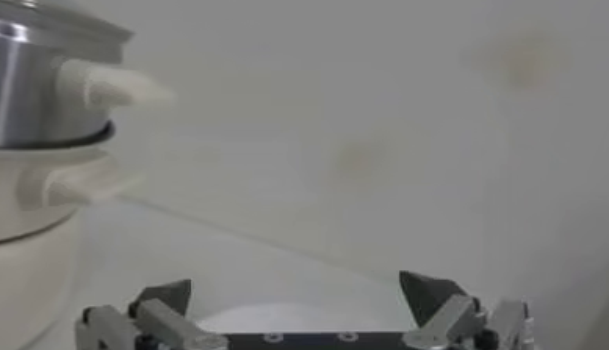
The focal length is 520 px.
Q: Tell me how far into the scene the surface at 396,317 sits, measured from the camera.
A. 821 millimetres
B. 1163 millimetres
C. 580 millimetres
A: C.
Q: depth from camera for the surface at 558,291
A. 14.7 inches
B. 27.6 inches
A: B.
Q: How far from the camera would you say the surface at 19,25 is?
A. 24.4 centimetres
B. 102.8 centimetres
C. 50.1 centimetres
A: A.
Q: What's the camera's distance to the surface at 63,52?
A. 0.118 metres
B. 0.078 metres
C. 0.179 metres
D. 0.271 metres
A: D.
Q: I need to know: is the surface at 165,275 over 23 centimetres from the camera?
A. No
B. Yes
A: B.
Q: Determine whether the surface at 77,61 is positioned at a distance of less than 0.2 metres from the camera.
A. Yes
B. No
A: B.
